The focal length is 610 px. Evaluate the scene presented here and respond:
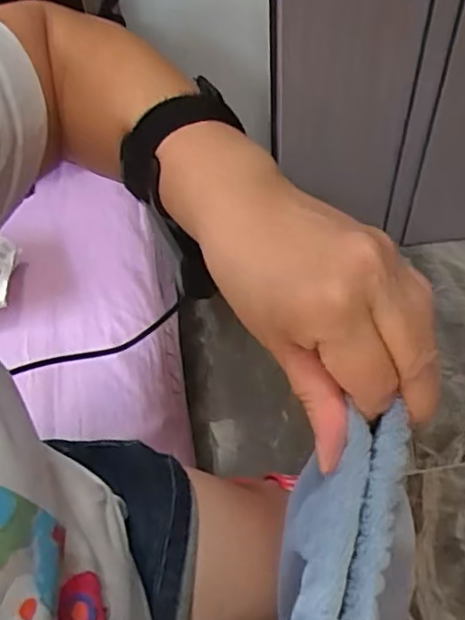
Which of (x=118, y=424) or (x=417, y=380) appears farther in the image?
(x=118, y=424)

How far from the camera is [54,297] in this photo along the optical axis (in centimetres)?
77.7

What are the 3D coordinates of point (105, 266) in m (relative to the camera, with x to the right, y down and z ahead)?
(-0.163, -0.056, 0.784)

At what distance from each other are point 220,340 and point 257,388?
119 mm

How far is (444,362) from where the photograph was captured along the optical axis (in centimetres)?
111.7

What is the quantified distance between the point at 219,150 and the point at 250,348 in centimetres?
88.0

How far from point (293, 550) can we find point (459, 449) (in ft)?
2.773

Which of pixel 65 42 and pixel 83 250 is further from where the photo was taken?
pixel 83 250

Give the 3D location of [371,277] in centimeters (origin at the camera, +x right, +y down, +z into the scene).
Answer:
(4.9, -1.2, 21.6)

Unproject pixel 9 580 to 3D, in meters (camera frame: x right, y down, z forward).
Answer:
(-0.095, 0.115, 0.271)

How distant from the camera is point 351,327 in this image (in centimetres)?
21.4

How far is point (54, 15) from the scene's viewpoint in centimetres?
33.1

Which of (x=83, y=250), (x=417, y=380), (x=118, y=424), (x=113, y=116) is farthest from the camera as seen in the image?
(x=83, y=250)

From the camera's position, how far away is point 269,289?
23.0 centimetres

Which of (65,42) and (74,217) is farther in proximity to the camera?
(74,217)

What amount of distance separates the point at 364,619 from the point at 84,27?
31.3 centimetres

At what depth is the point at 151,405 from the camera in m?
0.684

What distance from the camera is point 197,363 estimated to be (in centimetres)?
118.5

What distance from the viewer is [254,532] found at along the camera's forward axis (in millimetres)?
577

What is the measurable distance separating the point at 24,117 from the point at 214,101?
98 mm

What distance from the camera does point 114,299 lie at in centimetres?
75.8

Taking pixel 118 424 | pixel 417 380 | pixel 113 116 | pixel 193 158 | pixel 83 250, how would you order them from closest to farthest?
pixel 417 380, pixel 193 158, pixel 113 116, pixel 118 424, pixel 83 250

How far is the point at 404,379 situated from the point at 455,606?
846 mm
